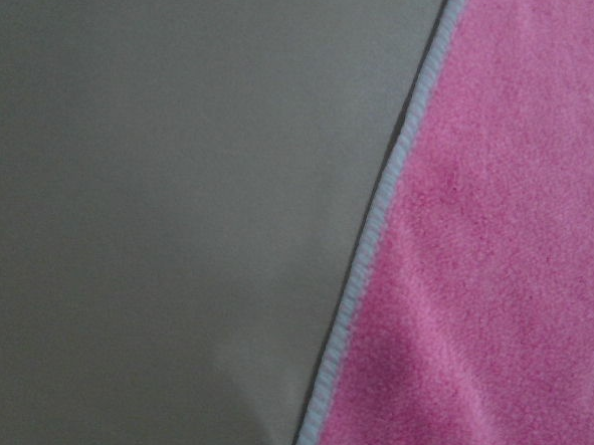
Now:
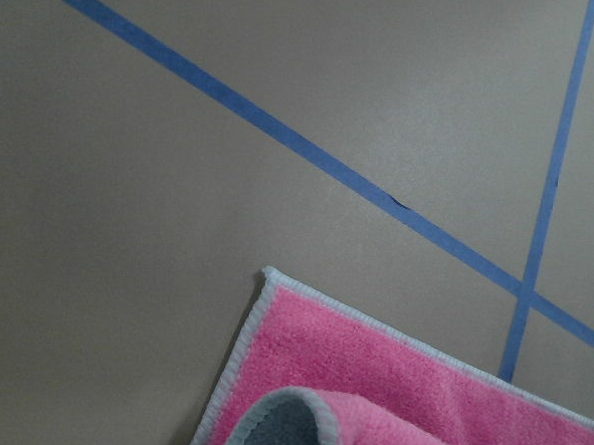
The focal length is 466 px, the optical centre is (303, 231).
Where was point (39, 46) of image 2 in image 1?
out of view
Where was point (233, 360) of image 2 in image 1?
[443, 36]
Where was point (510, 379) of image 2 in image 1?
out of view
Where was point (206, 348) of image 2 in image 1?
[416, 20]
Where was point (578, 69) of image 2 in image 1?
out of view
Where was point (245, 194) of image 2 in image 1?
out of view
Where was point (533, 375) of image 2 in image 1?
out of view
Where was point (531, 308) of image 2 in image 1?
out of view
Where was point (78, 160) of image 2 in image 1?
out of view
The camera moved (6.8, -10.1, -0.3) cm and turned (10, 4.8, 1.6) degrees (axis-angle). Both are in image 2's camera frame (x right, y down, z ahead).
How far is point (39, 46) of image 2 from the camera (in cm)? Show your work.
Same point in image 1: out of view, so can't triangulate
Depth ≈ 19.9 cm
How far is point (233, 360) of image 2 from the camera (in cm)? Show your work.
Same point in image 1: (443, 36)
Lens distortion: small
Without the rotation = (443, 36) rotated by (-10, -4.8, -1.6) degrees = (391, 126)
Disparity in y = 126 − 360 = -234 px
Pixels from centre = 126 − 231 = -105 px
Depth = (focal length × move down − pixels from centre × move ahead) / disparity = (466 × (-10.1) − (-105) × (-0.3)) / (-234) = (-4706.6 − 31.5) / (-234) = -4738.1 / (-234) = 20.2 cm
